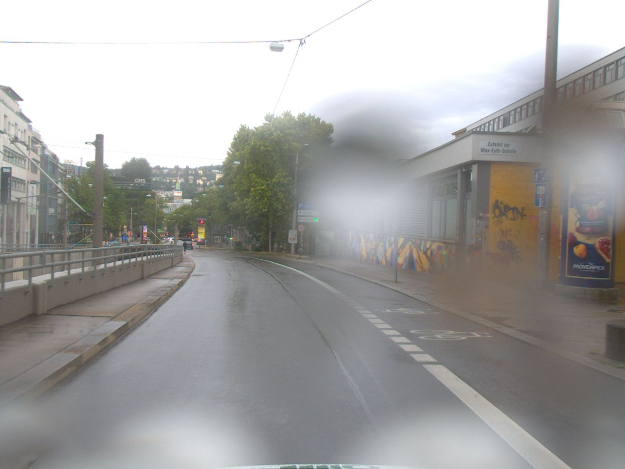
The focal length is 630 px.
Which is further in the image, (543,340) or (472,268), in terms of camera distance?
(472,268)

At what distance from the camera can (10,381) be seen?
19.3 feet

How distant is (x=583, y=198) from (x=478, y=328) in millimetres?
7279

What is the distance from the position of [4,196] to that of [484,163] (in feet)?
209

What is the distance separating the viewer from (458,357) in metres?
7.98

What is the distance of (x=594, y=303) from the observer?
1578 centimetres

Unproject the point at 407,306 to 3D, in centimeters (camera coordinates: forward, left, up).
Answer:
(1399, -209, -151)

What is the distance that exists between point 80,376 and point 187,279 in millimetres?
15885

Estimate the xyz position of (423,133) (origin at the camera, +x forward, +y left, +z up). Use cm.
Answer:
(2034, -357, 309)

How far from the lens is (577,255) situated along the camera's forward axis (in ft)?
53.5

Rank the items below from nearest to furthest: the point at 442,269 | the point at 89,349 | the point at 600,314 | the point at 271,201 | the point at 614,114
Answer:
1. the point at 89,349
2. the point at 600,314
3. the point at 442,269
4. the point at 614,114
5. the point at 271,201

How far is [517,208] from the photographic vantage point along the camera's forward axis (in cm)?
2045

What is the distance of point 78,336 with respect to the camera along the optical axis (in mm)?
8523

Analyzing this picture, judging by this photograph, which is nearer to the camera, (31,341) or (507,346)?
(31,341)

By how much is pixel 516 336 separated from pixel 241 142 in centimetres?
6242

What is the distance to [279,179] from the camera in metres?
56.0

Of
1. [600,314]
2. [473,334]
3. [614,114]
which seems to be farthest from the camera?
[614,114]

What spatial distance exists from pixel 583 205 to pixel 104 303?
38.7 feet

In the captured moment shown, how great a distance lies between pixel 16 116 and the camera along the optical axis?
76930 mm

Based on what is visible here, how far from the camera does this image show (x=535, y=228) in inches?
808

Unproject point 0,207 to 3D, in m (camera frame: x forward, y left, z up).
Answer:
(69.27, 34.72, 2.82)

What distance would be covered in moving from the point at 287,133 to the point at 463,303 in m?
45.4

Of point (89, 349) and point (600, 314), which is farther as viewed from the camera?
point (600, 314)
